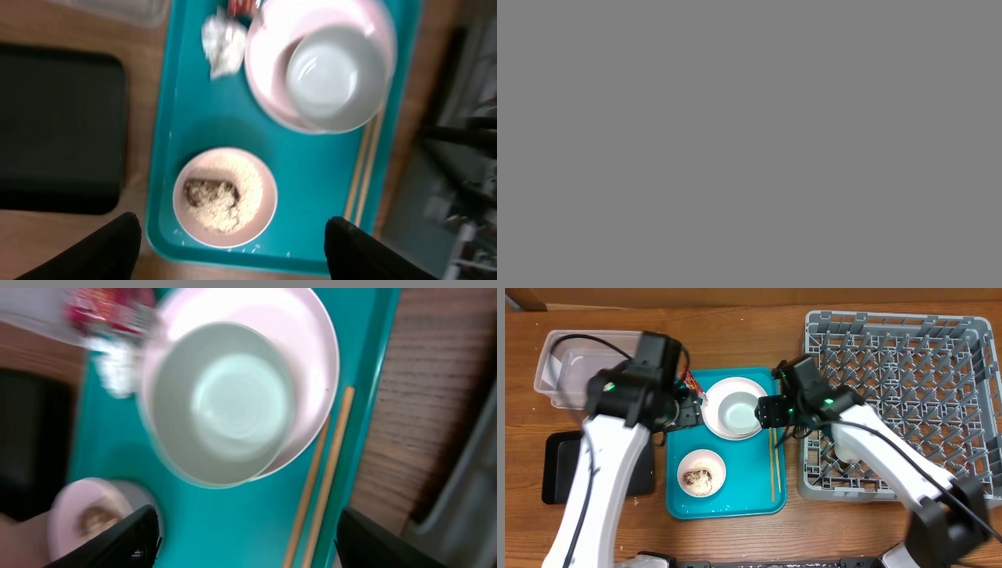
[request] State the up/down offset of the tissue at (223, 42) from the gripper's pointing line in the gripper's own frame. Round it.
[reply] Up: 0.03 metres
[request] Which way is the small bowl at (226, 199) from the fingertips, left or right, and how far? Round it.
[reply] Left: 0.01 metres
[request] How far does the tissue at (223, 42) sit to either side of the jaws? Round it.
[reply] Left: 0.01 metres
